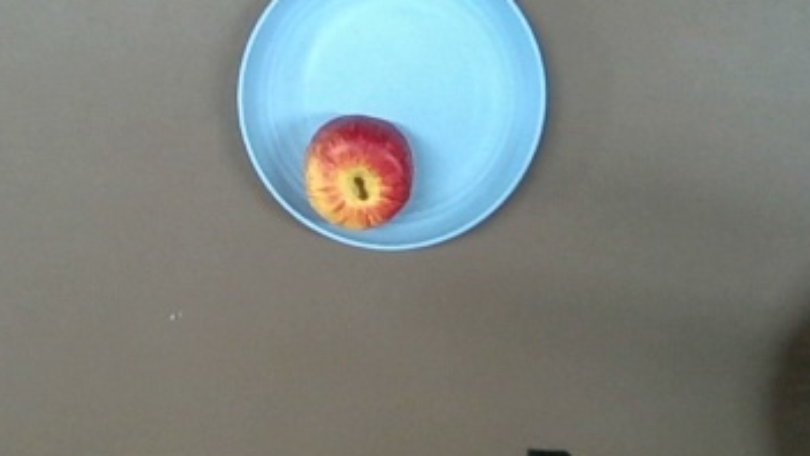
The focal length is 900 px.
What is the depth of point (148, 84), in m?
0.614
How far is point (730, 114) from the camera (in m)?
0.590
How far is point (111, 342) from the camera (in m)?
0.639
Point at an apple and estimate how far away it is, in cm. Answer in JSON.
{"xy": [360, 155], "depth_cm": 54.5}
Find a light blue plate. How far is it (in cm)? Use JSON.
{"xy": [399, 33], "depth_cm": 59.2}
